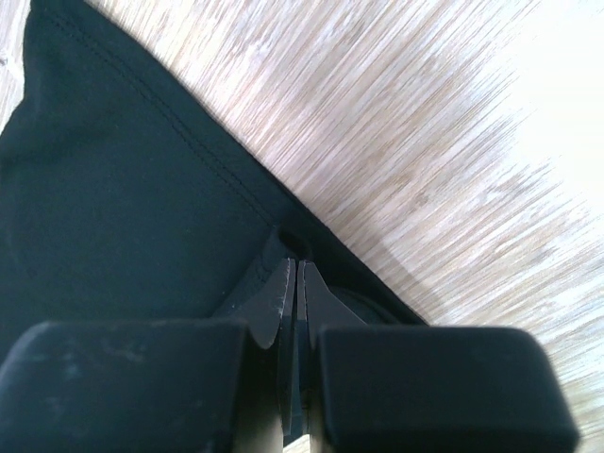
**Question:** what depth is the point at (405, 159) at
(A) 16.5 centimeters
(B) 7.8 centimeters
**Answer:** A

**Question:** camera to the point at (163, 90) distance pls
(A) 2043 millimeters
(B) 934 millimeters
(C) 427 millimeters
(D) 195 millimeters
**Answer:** D

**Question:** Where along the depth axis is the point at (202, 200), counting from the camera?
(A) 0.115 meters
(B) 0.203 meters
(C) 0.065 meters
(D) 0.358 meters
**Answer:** B

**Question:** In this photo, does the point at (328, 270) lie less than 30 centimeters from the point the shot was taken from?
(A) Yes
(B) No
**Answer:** A

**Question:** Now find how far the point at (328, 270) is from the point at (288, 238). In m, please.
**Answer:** 0.027 meters

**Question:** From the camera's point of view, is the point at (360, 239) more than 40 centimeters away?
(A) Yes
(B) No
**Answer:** B

